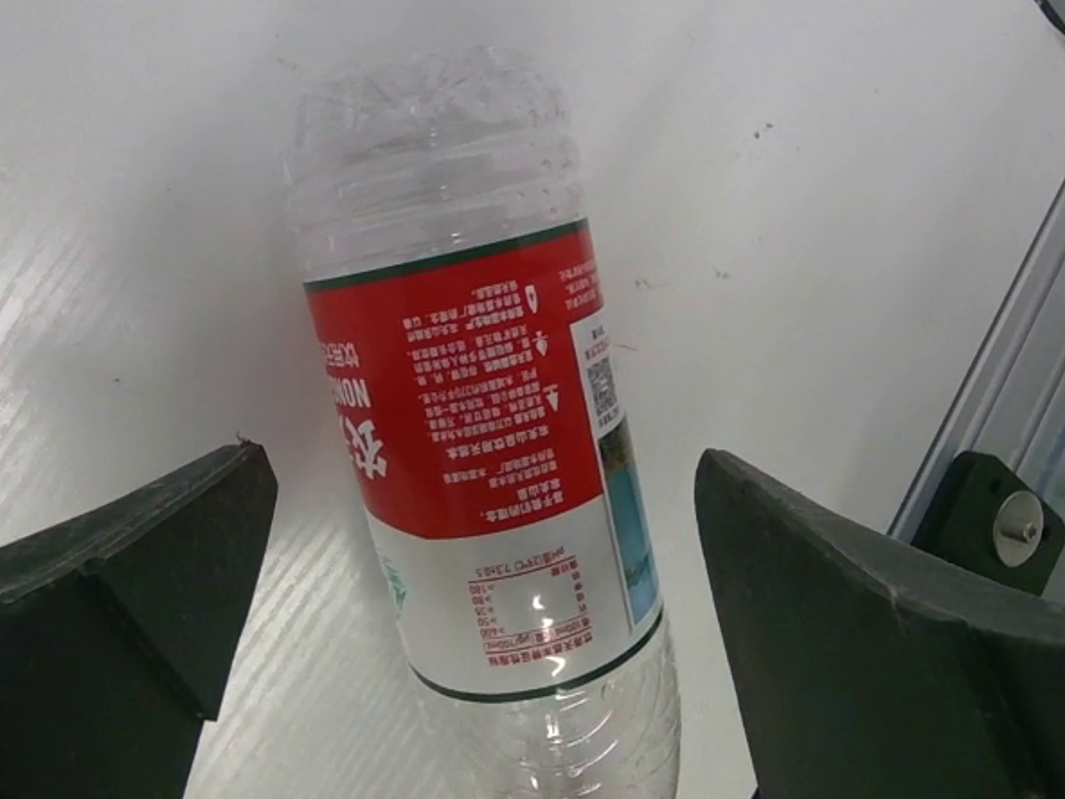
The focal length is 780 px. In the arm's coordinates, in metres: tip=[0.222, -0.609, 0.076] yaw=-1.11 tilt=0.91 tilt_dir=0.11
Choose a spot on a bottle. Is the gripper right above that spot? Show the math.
Bottle: pixel (479, 423)
Spot straight below the gripper: (480, 462)
Gap right in the picture ≈ -0.002 m
Gap up in the picture ≈ 0.008 m
Picture right, in the arm's axes = (cos(yaw), sin(yaw)) = (cos(-1.11), sin(-1.11)) = (0.445, -0.896)
Picture up, in the arm's axes = (-sin(yaw), cos(yaw)) = (0.896, 0.445)
Move = gap right × picture right + gap up × picture up = -0.002 × (0.445, -0.896) + 0.008 × (0.896, 0.445) = (0.006, 0.005) m
Target = tip + move = (0.222, -0.609) + (0.006, 0.005) = (0.228, -0.604) m
Length of the move = √(0.006² + 0.005²) = 0.008 m
Lined up (within 0.02 m)? 0.008 < 0.02, so yes
